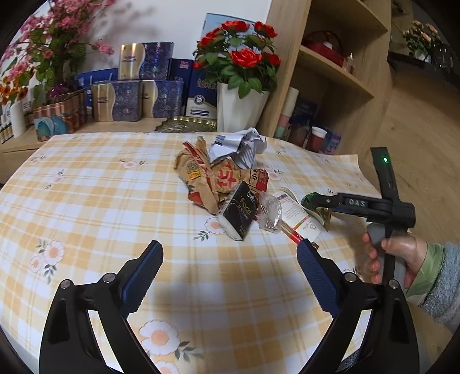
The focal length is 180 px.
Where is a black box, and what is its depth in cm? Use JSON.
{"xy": [240, 213], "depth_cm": 22.0}
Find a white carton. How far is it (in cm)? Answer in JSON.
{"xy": [296, 215], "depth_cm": 27.7}
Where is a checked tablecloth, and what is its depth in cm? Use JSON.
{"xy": [115, 201], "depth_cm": 23.3}
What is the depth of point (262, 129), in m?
0.583
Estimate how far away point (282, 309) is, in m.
0.163
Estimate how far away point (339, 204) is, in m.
0.205
